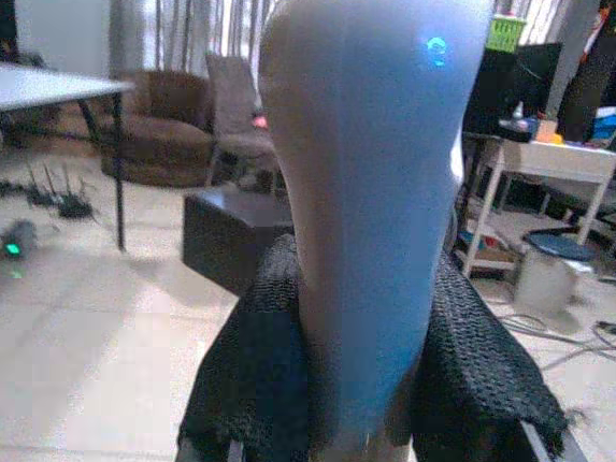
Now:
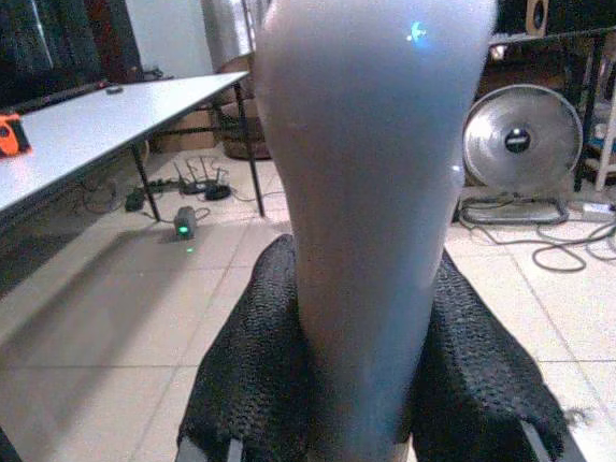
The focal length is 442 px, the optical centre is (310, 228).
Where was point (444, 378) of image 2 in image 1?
on the gripper
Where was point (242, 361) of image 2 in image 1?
on the gripper
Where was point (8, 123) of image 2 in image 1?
out of view
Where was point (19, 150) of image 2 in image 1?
out of view
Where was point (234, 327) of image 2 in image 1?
on the gripper
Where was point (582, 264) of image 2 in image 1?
hidden
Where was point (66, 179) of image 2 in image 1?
out of view
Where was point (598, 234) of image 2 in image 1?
hidden
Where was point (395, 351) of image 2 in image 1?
on the gripper
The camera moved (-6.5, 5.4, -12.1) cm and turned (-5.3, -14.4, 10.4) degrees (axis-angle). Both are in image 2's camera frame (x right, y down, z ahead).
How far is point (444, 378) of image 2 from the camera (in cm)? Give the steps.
Same point in image 1: it moves with the camera, so can't triangulate
Estimated depth ≈ 6.0 cm
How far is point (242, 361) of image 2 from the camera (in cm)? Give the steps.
Same point in image 1: it moves with the camera, so can't triangulate
Estimated depth ≈ 5.9 cm
